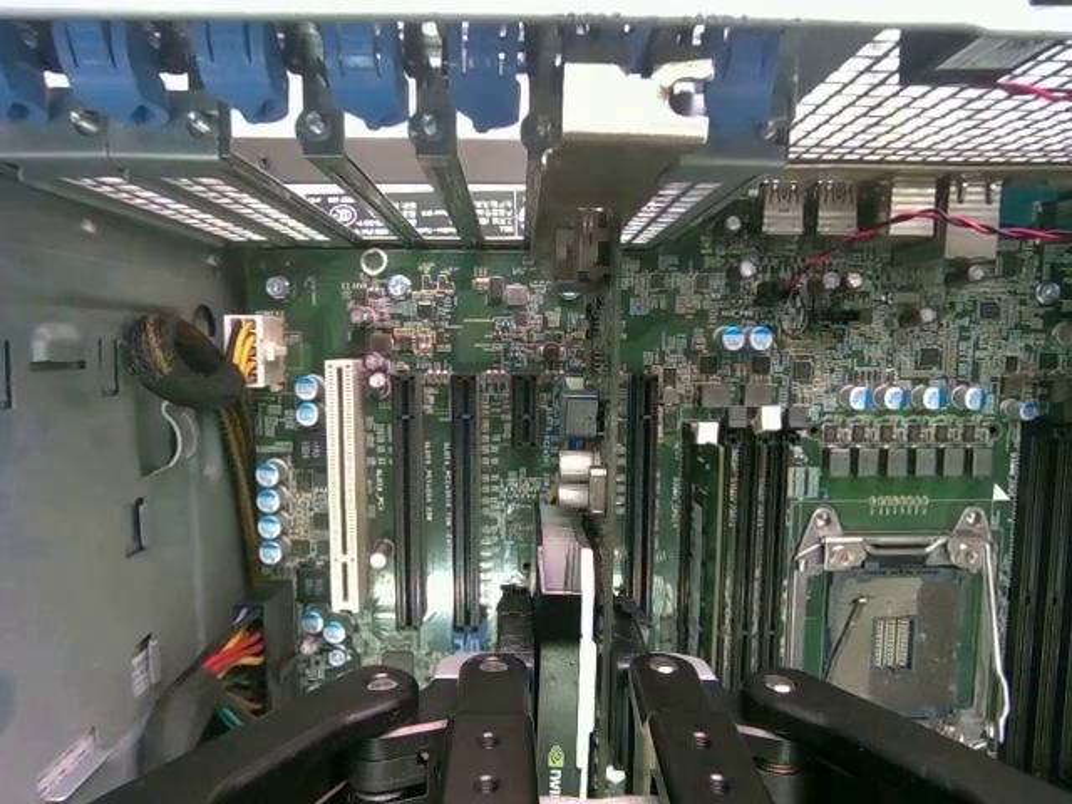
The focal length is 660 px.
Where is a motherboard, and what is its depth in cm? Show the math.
Location: (809, 422)
Edges: (257, 438), (1015, 495)
Apparent span = √((1015 - 257)² + (495 - 438)²) = 760 px
Actual span ≈ 27.4 cm
Distance = focal length · actual span / apparent span = 660 · 27.4 / 760 = 23.8 cm
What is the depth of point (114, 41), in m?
0.101
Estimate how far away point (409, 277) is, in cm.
22.7
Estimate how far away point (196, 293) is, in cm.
20.4
